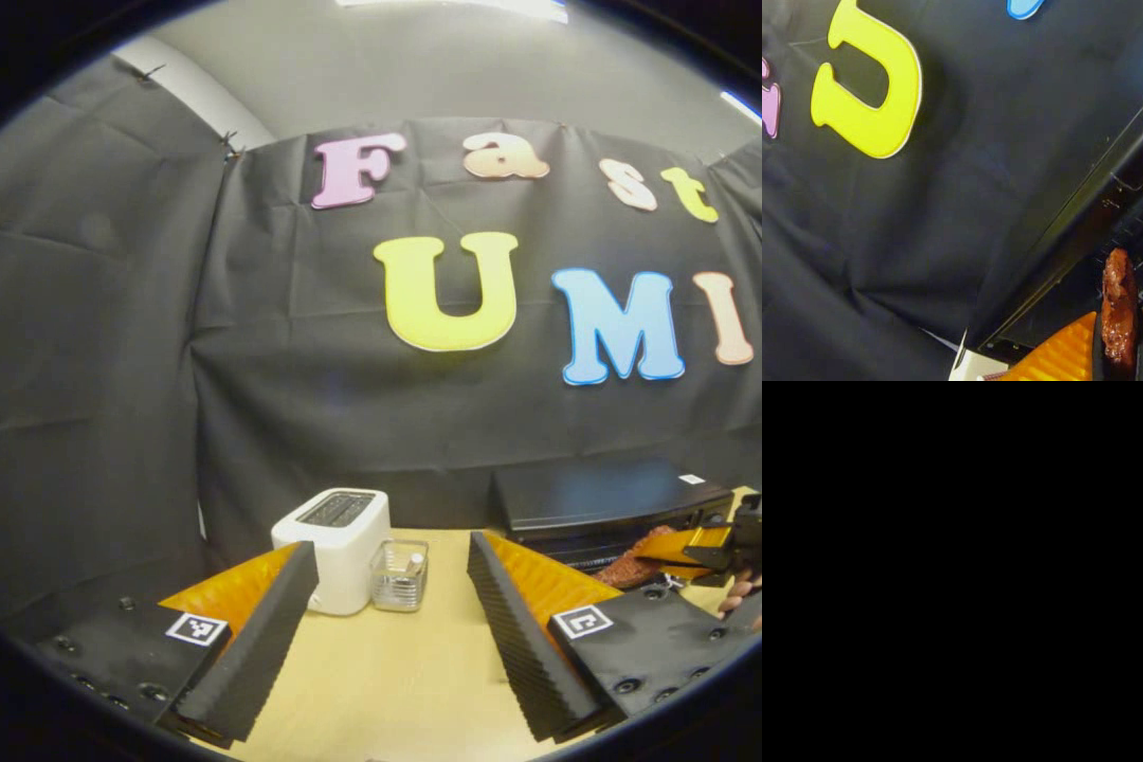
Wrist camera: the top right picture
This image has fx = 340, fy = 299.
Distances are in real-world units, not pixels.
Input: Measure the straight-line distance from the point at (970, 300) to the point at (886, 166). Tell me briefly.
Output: It comes to 43.4 centimetres.
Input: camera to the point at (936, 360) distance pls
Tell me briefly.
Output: Maybe 95.4 centimetres.
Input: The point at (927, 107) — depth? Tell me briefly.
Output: That's 60.5 centimetres.
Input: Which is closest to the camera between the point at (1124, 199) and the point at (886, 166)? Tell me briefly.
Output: The point at (1124, 199), it seems.
